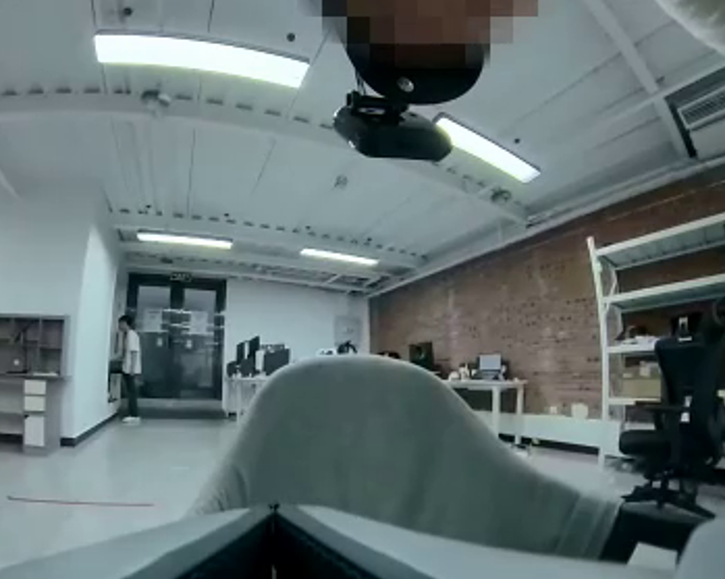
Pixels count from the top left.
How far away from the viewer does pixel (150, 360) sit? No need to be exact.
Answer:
Looks like 369 cm.
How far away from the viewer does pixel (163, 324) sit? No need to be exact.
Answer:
Looks like 392 cm.
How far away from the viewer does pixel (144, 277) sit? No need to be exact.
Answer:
Looks like 395 cm.
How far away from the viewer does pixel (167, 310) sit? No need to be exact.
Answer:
Looks like 401 cm.
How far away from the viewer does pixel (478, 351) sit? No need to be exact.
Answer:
Looks like 455 cm.
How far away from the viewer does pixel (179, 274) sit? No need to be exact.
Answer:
Looks like 426 cm.
